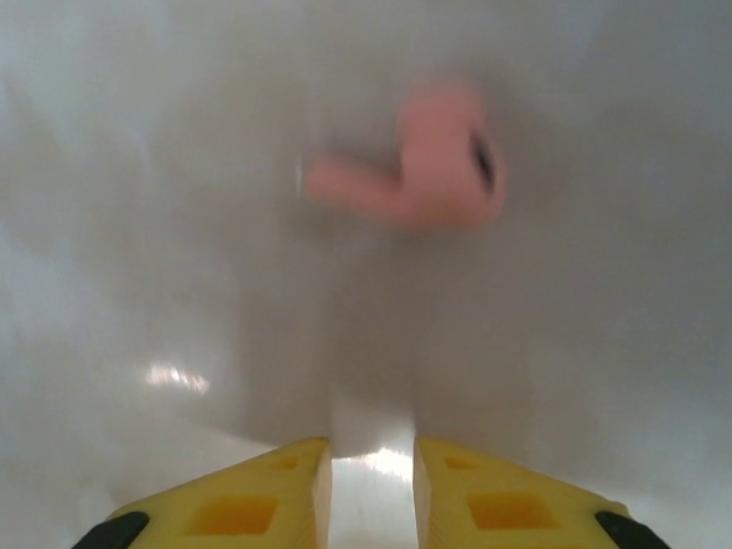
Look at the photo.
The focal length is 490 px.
Report the depth value at the spot at pixel (686, 190).
A. 0.009 m
B. 0.037 m
C. 0.018 m
D. 0.077 m
=> D
What's the camera's distance to the table at (618, 347)?
A. 0.085 m
B. 0.166 m
=> A
Say whether the spot at pixel (198, 208) is located less than 0.062 m from the camera that shot this.
A. Yes
B. No
=> B
